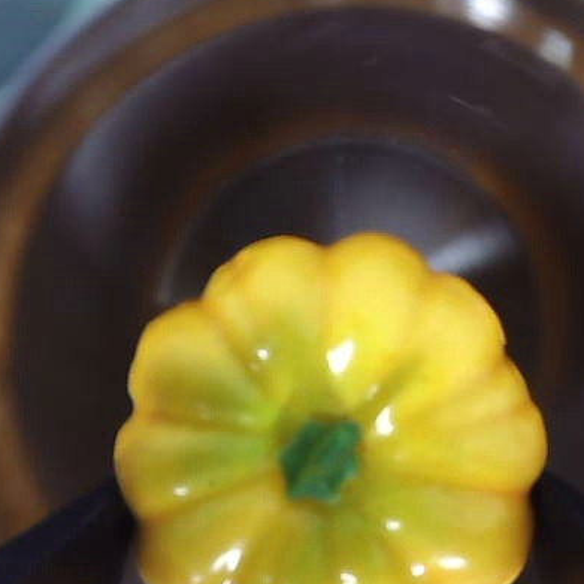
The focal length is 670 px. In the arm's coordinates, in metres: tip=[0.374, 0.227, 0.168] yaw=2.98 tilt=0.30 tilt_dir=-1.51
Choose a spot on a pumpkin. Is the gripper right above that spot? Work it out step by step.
Pumpkin: pixel (333, 450)
Where the gripper would land: (333, 495)
Offset right in the image ≈ 0.001 m
Offset up in the image ≈ 0.015 m
Image right, in the arm's axes = (cos(yaw), sin(yaw)) = (cos(2.98), sin(2.98)) = (-0.987, 0.161)
Image up, in the arm's axes = (-sin(yaw), cos(yaw)) = (-0.161, -0.987)
Move = offset right · image right + offset up · image up = 0.001 · (-0.987, 0.161) + 0.015 · (-0.161, -0.987) = (-0.003, -0.015) m
Target = tip + move = (0.374, 0.227) + (-0.003, -0.015) = (0.371, 0.212) m
Length of the move = √((-0.003)² + (-0.015)²) = 0.015 m
Lined up (within 0.02 m)? 0.015 < 0.02, so yes
